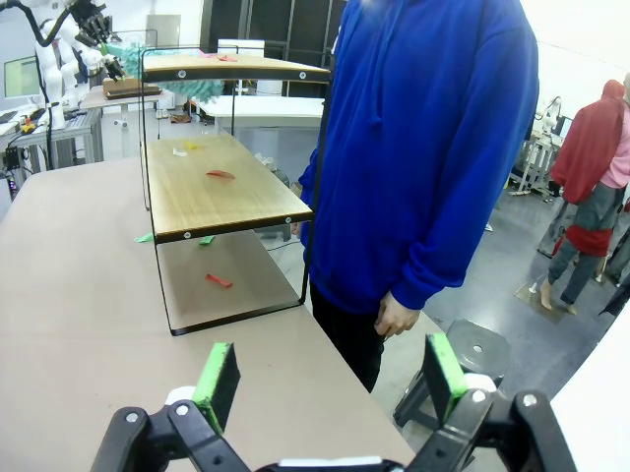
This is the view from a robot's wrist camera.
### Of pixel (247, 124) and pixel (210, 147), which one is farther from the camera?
pixel (247, 124)

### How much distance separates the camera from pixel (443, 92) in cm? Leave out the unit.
43

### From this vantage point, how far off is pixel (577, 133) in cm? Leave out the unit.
157

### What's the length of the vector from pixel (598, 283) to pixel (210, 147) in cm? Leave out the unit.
301

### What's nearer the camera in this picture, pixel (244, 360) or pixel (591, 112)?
pixel (244, 360)

